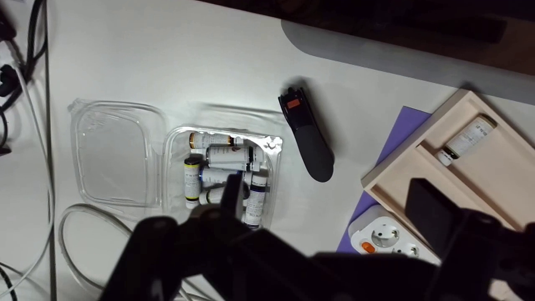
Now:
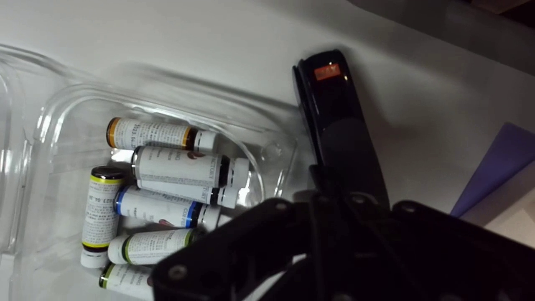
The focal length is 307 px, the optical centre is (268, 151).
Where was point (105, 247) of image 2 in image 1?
[197, 198]
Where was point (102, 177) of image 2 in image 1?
[190, 164]
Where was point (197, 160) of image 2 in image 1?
[236, 151]
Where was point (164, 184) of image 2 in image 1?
[223, 164]
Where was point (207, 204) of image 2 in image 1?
[245, 170]
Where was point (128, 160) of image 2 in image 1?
[201, 153]
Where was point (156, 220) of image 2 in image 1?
[221, 182]
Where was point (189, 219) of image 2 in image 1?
hidden
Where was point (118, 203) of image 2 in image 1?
[200, 176]
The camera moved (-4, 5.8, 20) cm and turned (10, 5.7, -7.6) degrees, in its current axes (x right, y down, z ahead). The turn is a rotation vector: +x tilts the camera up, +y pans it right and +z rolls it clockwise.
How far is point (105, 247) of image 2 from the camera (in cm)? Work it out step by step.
Match in image 1: (197, 198)
Lens distortion: small
With the camera's turn undone = (197, 198) rotated by (-10, -5.7, 7.6) degrees = (150, 244)
Parallax in x = 150 - 105 = 45 px
Pixels from centre = 150 - 268 = -118 px
Depth = (focal length * move right - pixels from centre * move ahead) / parallax = (307 * (-4) - (-118) * 20) / 45 = (-1228 - (-2360)) / 45 = 1132 / 45 = 25.2 cm
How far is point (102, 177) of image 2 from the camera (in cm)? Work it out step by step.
Match in image 1: (190, 164)
Lens distortion: small
With the camera's turn undone = (190, 164) rotated by (-10, -5.7, 7.6) degrees = (150, 207)
Parallax in x = 150 - 102 = 48 px
Pixels from centre = 150 - 268 = -118 px
Depth = (focal length * move right - pixels from centre * move ahead) / parallax = (307 * (-4) - (-118) * 20) / 48 = (-1228 - (-2360)) / 48 = 1132 / 48 = 23.6 cm
